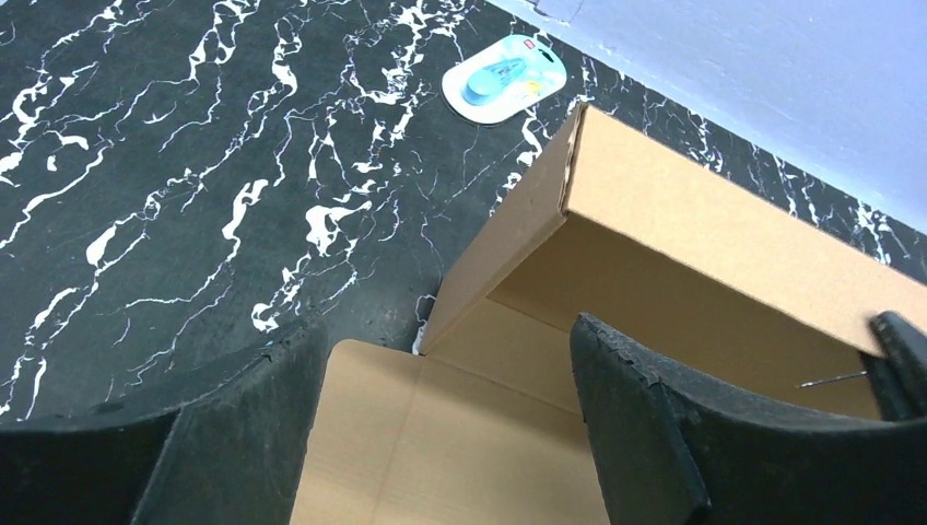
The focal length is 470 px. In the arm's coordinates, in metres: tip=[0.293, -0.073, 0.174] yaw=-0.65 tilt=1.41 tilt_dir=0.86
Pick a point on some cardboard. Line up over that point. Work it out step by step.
Cardboard: at (622, 237)
Going straight down, the gripper lands at: (356, 422)
Error right in the picture ~ 0.063 m
Error up in the picture ~ 0.038 m
Picture right, in the arm's axes = (cos(yaw), sin(yaw)) = (cos(-0.65), sin(-0.65)) = (0.796, -0.605)
Picture up, in the arm's axes = (-sin(yaw), cos(yaw)) = (0.605, 0.796)
Move = error right * picture right + error up * picture up = 0.063 * (0.796, -0.605) + 0.038 * (0.605, 0.796) = (0.073, -0.008) m
New position = tip + move = (0.293, -0.073) + (0.073, -0.008) = (0.366, -0.081) m
Length of the move = sqrt(0.073**2 + (-0.008)**2) = 0.073 m
Already lined up (within 0.02 m)? 0.073 >= 0.02, so no
